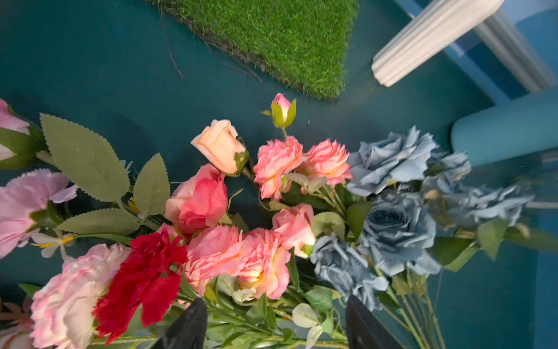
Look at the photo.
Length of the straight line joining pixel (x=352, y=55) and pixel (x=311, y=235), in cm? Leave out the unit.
29.5
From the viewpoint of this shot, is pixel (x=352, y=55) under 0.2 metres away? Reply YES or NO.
NO
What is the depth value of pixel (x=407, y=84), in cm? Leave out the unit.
36.7
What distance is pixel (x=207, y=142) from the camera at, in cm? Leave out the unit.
19.5
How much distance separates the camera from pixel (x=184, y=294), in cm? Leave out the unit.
15.1
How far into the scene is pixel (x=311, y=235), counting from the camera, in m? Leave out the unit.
0.219
